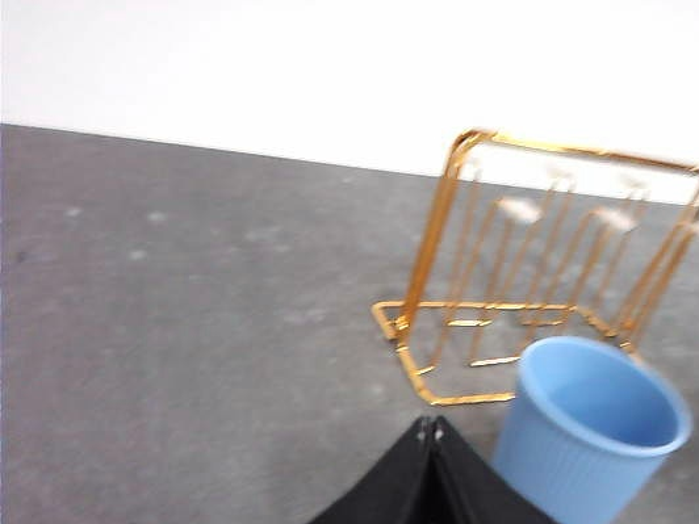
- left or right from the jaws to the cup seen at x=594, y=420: right
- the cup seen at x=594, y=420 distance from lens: 332 millimeters
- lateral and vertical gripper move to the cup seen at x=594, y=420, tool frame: right: 91 millimeters / down: 99 millimeters
